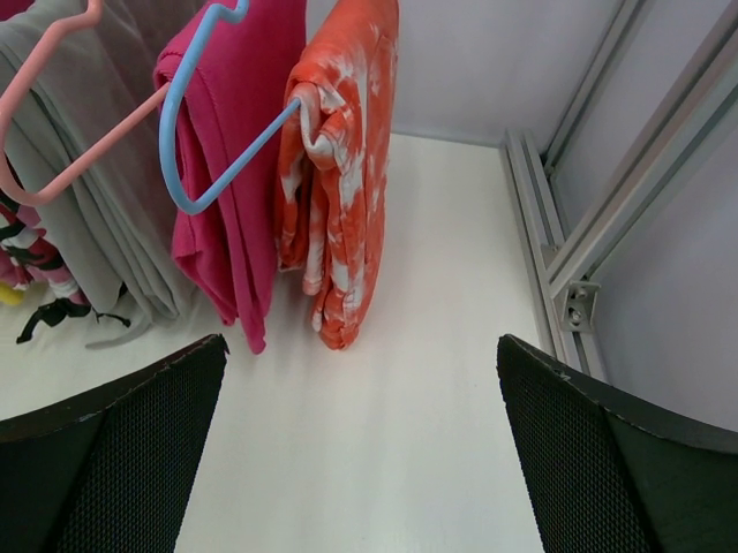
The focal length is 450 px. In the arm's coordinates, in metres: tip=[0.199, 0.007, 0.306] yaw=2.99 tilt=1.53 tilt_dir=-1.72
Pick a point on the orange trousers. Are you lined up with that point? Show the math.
Orange trousers: pixel (347, 173)
Going straight down, the gripper lands at: (328, 517)
Error right in the picture ≈ -0.004 m
Error up in the picture ≈ 0.146 m
Picture right, in the arm's axes = (cos(yaw), sin(yaw)) = (cos(2.99), sin(2.99)) = (-0.989, 0.151)
Picture up, in the arm's axes = (-sin(yaw), cos(yaw)) = (-0.151, -0.989)
Move = error right × picture right + error up × picture up = -0.004 × (-0.989, 0.151) + 0.146 × (-0.151, -0.989) = (-0.018, -0.145) m
Target = tip + move = (0.199, 0.007) + (-0.018, -0.145) = (0.181, -0.138) m
Distance to move = √((-0.018)² + (-0.145)²) = 0.146 m
Lined up (within 0.02 m)? 0.146 ≥ 0.02, so no
